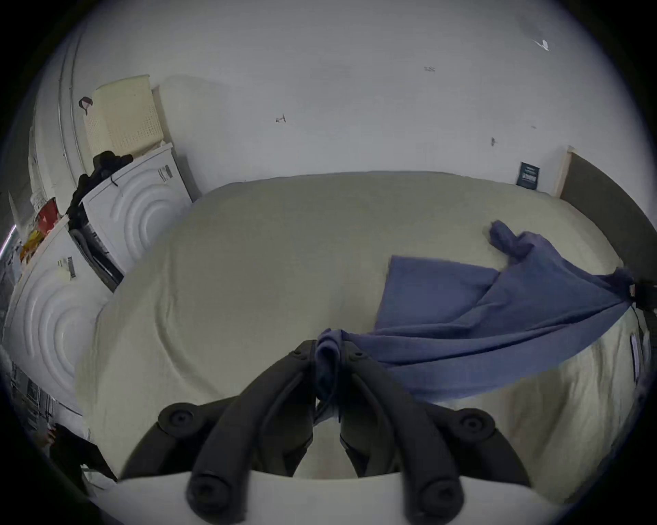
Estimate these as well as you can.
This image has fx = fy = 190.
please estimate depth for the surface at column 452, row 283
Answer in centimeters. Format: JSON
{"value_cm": 26.9}

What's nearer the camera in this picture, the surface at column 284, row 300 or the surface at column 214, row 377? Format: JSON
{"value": "surface at column 214, row 377"}

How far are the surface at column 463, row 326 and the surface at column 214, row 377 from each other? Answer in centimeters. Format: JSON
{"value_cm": 34.8}

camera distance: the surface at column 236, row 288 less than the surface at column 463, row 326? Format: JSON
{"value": false}

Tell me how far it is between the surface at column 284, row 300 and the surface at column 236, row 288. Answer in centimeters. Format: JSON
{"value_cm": 10.5}

